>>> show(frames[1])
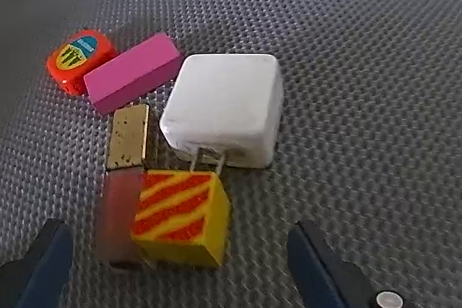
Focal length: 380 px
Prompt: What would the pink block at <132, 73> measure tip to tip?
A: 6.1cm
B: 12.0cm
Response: A

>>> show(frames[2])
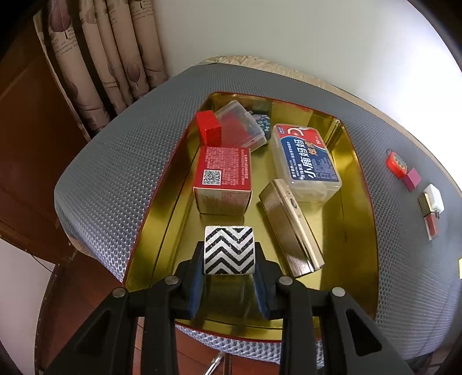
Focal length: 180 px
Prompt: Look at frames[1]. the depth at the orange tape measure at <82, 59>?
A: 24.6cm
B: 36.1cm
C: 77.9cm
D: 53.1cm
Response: A

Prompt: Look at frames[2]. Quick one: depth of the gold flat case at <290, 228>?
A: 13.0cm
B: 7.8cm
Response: A

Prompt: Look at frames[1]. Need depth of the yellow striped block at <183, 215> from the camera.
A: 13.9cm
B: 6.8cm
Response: A

